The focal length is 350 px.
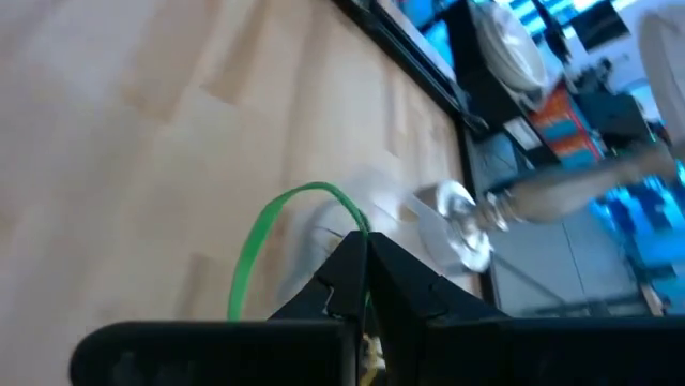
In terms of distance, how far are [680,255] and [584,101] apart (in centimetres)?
316.7

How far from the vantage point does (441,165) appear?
0.554 metres

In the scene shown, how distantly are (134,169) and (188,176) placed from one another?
0.112ft

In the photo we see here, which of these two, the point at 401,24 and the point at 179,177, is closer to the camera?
the point at 179,177

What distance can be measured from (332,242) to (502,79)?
1091 mm

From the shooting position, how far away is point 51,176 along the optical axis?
0.599ft

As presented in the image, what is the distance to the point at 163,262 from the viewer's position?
20.8cm

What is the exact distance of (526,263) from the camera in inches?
115.82

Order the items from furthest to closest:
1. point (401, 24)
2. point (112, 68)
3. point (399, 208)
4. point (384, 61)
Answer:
point (401, 24) > point (384, 61) > point (399, 208) > point (112, 68)

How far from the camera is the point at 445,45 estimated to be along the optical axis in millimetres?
1289

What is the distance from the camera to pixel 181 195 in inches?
9.08

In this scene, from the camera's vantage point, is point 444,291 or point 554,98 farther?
point 554,98

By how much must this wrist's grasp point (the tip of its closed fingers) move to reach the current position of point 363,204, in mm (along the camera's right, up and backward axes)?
(14, 5, -262)

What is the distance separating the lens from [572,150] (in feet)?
4.710

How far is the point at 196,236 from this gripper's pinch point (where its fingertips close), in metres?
0.159

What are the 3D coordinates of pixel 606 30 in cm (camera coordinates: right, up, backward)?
(205.4, 124.2, -266.3)

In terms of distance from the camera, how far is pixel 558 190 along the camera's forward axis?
0.371m

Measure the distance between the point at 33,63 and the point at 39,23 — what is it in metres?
0.029

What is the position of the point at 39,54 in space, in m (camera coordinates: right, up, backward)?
(-0.174, 0.079, -0.199)

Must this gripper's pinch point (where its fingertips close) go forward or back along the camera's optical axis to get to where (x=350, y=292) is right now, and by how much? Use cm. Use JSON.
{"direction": "back", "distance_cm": 4.1}

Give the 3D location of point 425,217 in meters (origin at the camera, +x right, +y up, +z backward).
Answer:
(0.105, -0.031, -0.433)

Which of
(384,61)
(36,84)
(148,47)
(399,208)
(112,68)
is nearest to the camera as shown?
(36,84)

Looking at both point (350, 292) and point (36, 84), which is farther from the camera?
point (36, 84)

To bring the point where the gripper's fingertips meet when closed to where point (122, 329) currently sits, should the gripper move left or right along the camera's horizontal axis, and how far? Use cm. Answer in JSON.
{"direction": "left", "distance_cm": 3.2}

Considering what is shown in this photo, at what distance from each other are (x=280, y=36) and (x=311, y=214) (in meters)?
0.198

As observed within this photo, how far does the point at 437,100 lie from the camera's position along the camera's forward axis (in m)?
0.636

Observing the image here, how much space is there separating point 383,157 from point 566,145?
1342mm
